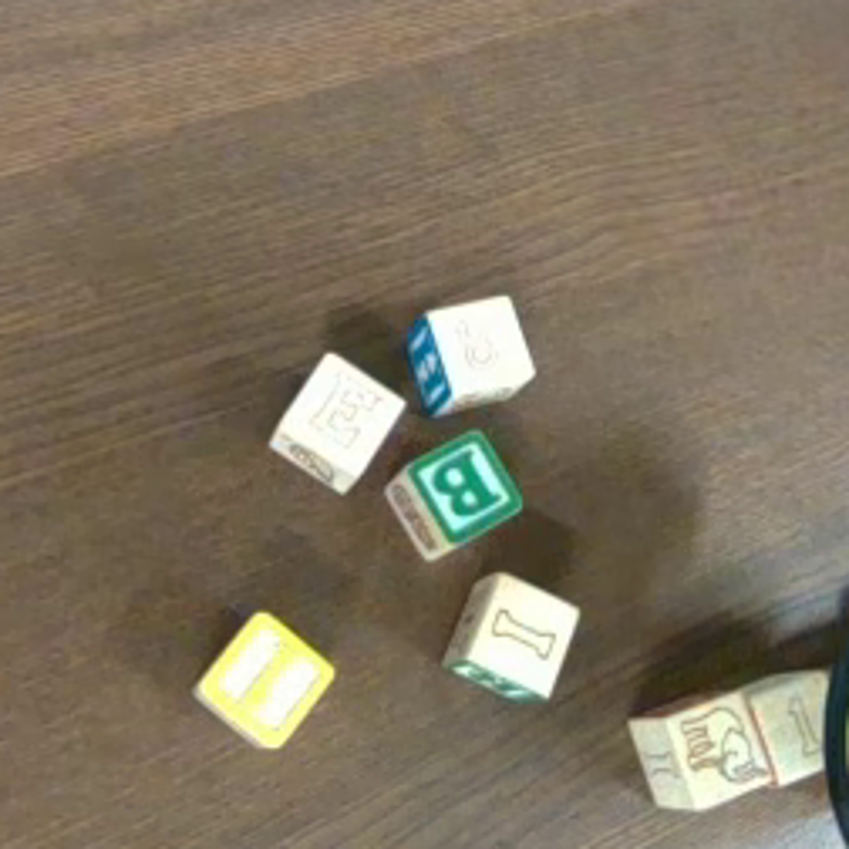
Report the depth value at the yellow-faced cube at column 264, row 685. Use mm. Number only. 320
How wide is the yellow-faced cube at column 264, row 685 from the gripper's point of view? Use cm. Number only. 3.0
